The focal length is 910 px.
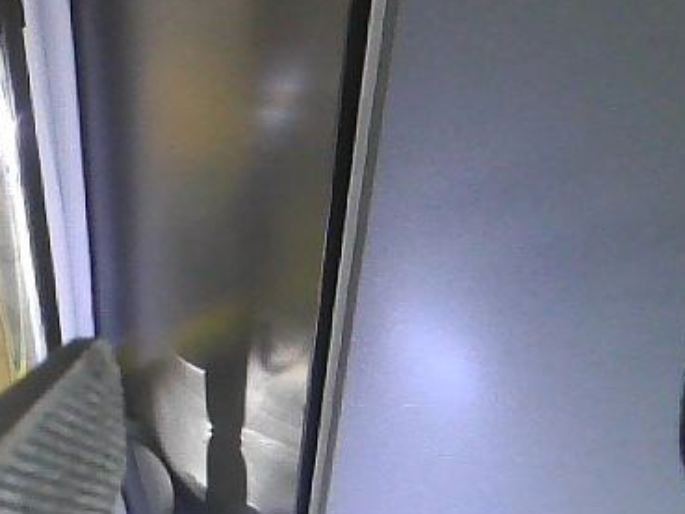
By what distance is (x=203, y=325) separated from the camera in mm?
1084

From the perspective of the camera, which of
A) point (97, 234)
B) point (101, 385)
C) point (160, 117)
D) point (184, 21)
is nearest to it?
point (101, 385)

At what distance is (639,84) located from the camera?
1.865 feet

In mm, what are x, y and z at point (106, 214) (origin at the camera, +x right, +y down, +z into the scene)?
(-317, -59, 1264)

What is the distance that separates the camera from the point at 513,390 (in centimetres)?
85.0

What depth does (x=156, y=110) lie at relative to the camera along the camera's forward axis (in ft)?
3.252

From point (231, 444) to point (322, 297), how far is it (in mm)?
396

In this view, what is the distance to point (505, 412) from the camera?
2.907 feet

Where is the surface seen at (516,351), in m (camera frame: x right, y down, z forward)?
(0.151, 0.082, 0.798)

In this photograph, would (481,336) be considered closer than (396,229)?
No

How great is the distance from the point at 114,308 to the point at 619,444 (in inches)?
29.95

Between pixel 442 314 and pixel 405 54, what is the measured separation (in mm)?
270

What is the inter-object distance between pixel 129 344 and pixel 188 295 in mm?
320

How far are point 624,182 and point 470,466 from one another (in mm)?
419

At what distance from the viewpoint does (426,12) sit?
1.865 feet

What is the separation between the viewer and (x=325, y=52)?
666mm

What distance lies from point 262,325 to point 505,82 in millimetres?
395

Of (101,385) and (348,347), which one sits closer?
(101,385)

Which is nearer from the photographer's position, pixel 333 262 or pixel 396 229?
pixel 396 229

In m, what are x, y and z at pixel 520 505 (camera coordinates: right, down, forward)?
(0.190, 0.263, 1.003)

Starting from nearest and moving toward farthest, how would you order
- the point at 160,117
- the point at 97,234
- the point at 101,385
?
the point at 101,385
the point at 160,117
the point at 97,234

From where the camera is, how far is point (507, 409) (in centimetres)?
88.1

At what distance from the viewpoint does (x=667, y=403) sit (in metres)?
0.884
